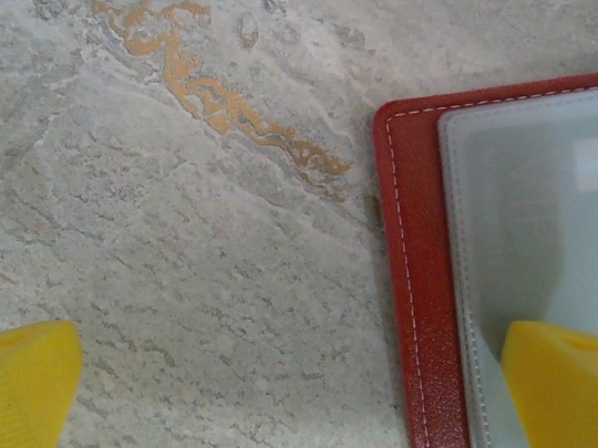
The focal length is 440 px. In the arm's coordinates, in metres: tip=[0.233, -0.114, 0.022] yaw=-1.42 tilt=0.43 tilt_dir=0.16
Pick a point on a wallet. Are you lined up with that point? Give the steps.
Wallet: pixel (506, 181)
Where the gripper would land: (290, 328)
Gap right in the picture: about 0.050 m
Gap up in the picture: about 0.035 m
Picture right, in the arm's axes = (cos(yaw), sin(yaw)) = (cos(-1.42), sin(-1.42)) = (0.150, -0.989)
Picture up, in the arm's axes = (-sin(yaw), cos(yaw)) = (0.989, 0.150)
Move = gap right * picture right + gap up * picture up = 0.050 * (0.150, -0.989) + 0.035 * (0.989, 0.150) = (0.042, -0.044) m
Target = tip + move = (0.233, -0.114) + (0.042, -0.044) = (0.275, -0.158) m
Length of the move = sqrt(0.042^2 + (-0.044)^2) = 0.061 m
Lined up (within 0.02 m)? 0.061 >= 0.02, so no
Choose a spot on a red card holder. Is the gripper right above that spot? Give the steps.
Red card holder: pixel (405, 135)
Where the gripper would land: (290, 328)
Gap right in the picture: about 0.026 m
Gap up in the picture: about 0.046 m
Picture right, in the arm's axes = (cos(yaw), sin(yaw)) = (cos(-1.42), sin(-1.42)) = (0.150, -0.989)
Picture up, in the arm's axes = (-sin(yaw), cos(yaw)) = (0.989, 0.150)
Move = gap right * picture right + gap up * picture up = 0.026 * (0.150, -0.989) + 0.046 * (0.989, 0.150) = (0.049, -0.019) m
Target = tip + move = (0.233, -0.114) + (0.049, -0.019) = (0.282, -0.133) m
Length of the move = sqrt(0.049^2 + (-0.019)^2) = 0.053 m
Lined up (within 0.02 m)? 0.053 >= 0.02, so no
